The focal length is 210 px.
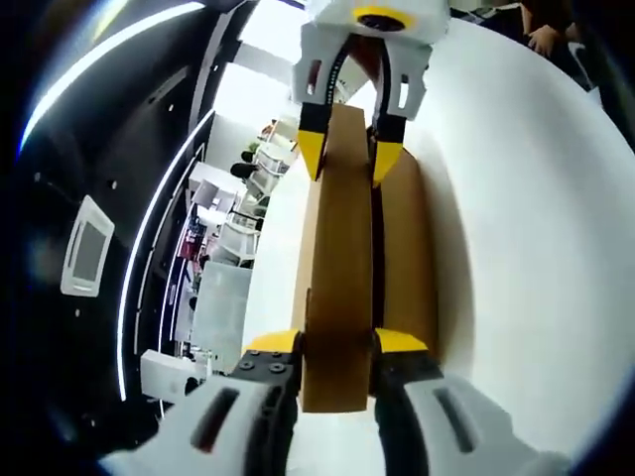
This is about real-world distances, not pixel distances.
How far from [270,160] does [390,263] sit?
11.747ft

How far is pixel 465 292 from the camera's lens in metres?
0.171

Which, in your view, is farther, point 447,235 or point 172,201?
point 172,201

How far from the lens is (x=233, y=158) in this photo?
5384 millimetres

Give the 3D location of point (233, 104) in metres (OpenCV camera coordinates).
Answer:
(-2.470, -3.400, 4.011)

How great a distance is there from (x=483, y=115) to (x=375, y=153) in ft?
0.632

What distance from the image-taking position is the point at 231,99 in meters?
3.889

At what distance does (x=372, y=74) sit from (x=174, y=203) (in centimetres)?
569.9

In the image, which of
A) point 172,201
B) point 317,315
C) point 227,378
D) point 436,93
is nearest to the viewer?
point 227,378

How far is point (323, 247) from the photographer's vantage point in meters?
0.139

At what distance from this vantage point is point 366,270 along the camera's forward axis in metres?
0.138

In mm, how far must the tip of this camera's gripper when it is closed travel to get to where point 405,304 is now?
85

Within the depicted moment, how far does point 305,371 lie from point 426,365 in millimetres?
73

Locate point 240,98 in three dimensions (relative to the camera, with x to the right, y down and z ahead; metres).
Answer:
(-2.237, -3.459, 3.894)

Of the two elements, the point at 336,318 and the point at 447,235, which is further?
the point at 447,235

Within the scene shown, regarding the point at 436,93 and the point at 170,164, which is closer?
the point at 436,93

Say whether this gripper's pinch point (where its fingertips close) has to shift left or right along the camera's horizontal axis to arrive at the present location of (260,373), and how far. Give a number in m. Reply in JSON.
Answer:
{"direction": "left", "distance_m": 0.026}

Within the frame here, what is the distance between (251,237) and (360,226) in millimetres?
2698

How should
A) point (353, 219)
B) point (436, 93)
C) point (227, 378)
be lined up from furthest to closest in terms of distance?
1. point (436, 93)
2. point (353, 219)
3. point (227, 378)

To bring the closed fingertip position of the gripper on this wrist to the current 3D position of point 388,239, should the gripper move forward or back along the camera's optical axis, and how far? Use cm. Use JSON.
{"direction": "forward", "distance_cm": 6.2}

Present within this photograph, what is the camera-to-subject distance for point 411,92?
0.122 meters

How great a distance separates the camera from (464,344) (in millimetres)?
151

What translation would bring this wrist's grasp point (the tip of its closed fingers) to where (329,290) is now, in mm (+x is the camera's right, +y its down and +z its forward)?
(1, -19, 5)

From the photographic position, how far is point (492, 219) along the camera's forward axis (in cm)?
16.4

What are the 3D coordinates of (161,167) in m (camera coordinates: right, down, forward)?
(-3.385, -1.445, 2.916)

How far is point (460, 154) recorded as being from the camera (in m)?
0.212

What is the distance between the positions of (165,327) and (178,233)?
269.0cm
